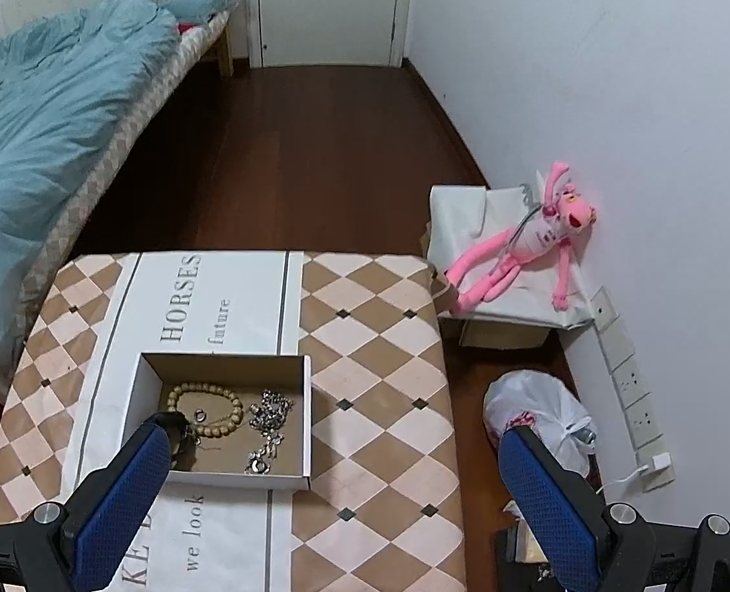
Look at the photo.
Which one is closer up, the point at (395, 573) or the point at (605, 327)?
point at (395, 573)
Between the point at (115, 366) and the point at (68, 284), which is nearer the lens?
point at (115, 366)
how far away is the point at (573, 18) from the camera in this shot
[centimeters]
68.8
how much behind the point at (441, 73) is the point at (311, 76)
[centimeters]
38.0
What is the true 3D distance from the point at (115, 366) to the point at (573, 18) (centimeters)?
115.1
